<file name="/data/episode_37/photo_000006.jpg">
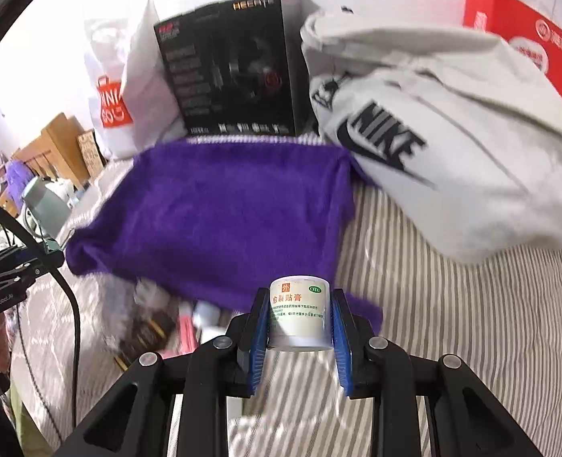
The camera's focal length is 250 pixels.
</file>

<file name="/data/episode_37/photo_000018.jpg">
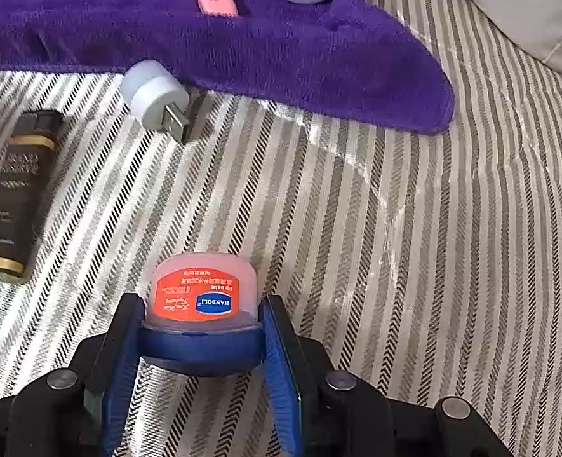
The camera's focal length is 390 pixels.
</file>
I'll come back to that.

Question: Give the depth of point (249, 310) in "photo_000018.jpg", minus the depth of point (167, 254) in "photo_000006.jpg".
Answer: -0.158 m

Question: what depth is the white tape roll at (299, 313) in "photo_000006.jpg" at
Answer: 0.095 m

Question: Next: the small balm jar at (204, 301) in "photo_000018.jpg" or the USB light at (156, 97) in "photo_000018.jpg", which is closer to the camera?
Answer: the small balm jar

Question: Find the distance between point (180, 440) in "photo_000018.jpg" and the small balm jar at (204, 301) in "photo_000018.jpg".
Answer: 0.051 m

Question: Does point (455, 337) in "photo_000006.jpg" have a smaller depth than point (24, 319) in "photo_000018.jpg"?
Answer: no

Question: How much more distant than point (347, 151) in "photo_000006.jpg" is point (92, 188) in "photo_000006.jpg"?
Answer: 0.141 m

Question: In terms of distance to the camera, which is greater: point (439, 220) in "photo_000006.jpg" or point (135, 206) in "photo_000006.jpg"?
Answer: point (135, 206) in "photo_000006.jpg"

